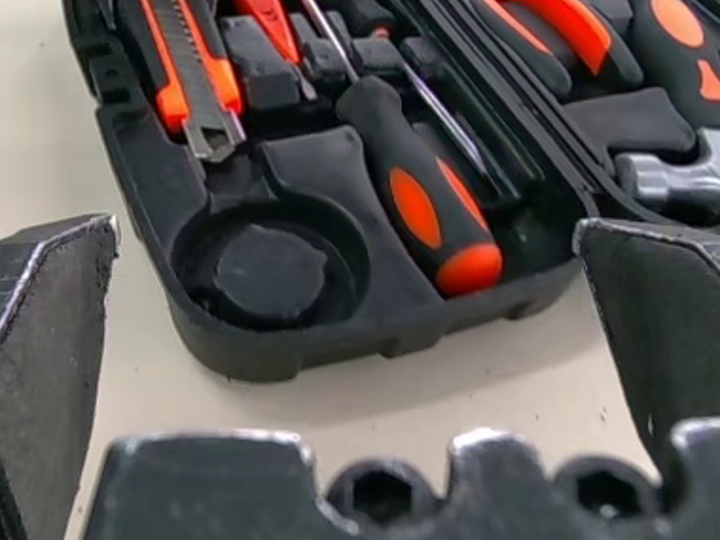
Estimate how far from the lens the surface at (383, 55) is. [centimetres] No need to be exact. It's roughly 29 centimetres from the lens.
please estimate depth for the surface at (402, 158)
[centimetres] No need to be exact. About 25 centimetres.
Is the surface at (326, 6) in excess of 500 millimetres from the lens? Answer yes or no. no
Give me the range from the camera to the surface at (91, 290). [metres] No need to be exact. Looks like 0.09 metres.
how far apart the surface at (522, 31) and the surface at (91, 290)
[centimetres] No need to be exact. About 25 centimetres.
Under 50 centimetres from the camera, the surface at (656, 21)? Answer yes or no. yes
